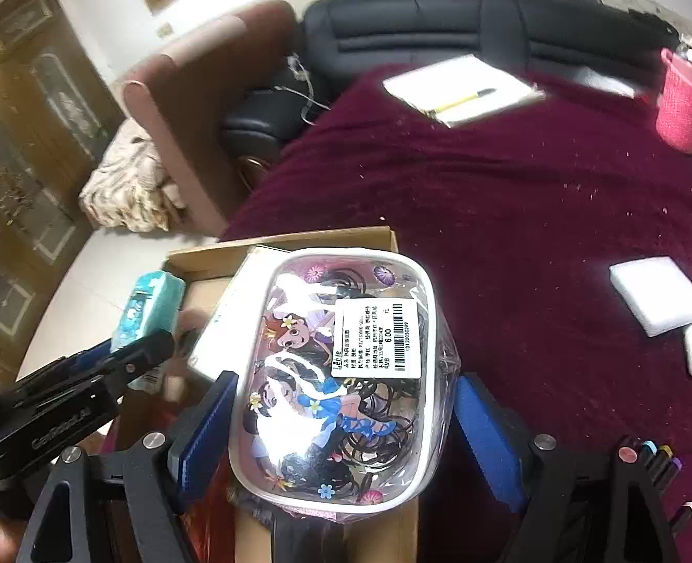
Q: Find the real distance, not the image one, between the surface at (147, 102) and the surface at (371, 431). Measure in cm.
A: Straight line: 123.3 centimetres.
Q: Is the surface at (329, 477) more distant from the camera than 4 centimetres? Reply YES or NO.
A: YES
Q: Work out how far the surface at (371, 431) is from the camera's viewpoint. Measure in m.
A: I'd estimate 0.092 metres.
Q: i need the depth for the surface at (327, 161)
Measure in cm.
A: Estimated at 35.2 centimetres.
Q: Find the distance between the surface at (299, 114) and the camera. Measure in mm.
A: The camera is 1139 millimetres from the surface at (299, 114).
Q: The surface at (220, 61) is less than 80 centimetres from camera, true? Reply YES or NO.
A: NO
